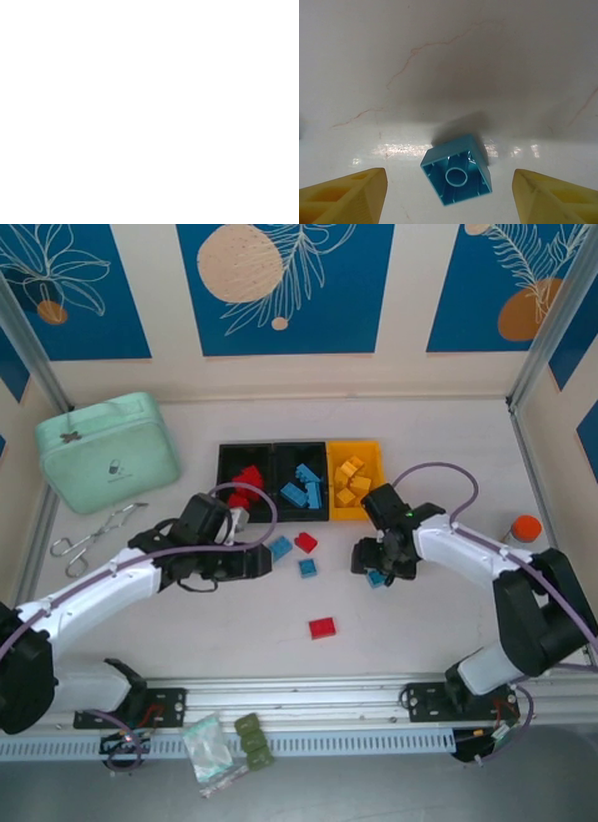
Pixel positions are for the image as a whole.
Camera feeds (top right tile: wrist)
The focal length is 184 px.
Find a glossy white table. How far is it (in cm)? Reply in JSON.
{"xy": [439, 70], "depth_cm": 11.0}
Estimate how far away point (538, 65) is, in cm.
10.2
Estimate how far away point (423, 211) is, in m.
0.145
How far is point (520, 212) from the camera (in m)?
0.086
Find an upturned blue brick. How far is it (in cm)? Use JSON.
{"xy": [457, 175], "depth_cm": 11.0}
